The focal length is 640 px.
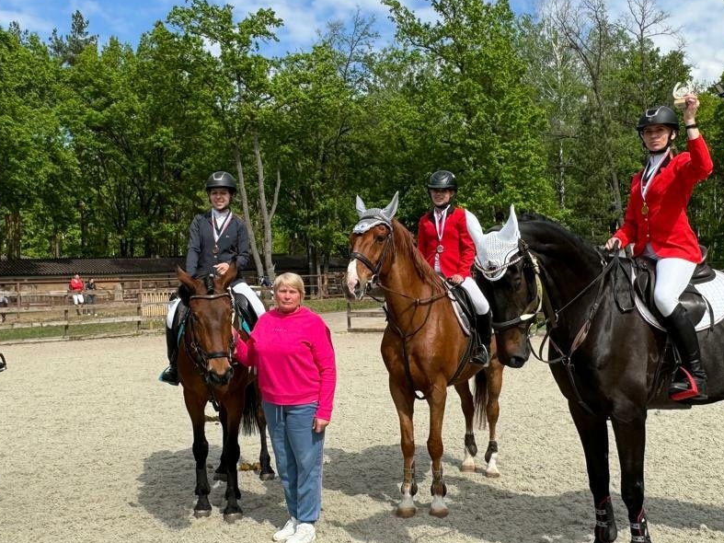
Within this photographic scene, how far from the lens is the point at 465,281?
6467mm

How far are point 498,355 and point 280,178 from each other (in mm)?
32565

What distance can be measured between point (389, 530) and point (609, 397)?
2171mm

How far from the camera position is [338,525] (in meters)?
5.54

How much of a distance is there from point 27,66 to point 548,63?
30787 millimetres

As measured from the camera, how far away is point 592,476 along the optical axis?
4.85 meters

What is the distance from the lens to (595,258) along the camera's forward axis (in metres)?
4.81

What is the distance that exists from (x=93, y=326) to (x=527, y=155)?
18.7 meters

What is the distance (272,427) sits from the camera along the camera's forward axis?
514 cm

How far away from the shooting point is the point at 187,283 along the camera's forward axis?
507cm

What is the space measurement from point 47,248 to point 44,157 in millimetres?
16150

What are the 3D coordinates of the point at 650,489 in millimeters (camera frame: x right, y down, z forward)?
(2844, 2150, 6375)

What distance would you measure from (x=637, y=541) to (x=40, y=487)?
19.0 ft

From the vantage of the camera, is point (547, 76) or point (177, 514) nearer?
point (177, 514)

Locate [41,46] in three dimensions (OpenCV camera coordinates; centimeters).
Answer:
(-2067, -1449, 4073)

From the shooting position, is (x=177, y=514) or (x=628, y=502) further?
(x=177, y=514)

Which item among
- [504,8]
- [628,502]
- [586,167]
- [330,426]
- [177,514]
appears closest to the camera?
[628,502]

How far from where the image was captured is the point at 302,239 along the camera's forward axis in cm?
4299

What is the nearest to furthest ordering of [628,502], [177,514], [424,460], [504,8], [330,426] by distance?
1. [628,502]
2. [177,514]
3. [424,460]
4. [330,426]
5. [504,8]

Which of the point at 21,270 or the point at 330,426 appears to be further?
the point at 21,270

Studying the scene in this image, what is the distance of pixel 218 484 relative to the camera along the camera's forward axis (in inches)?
263

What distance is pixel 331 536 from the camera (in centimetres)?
530

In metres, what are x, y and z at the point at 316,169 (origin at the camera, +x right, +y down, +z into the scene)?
(-2.66, -5.92, 37.32)
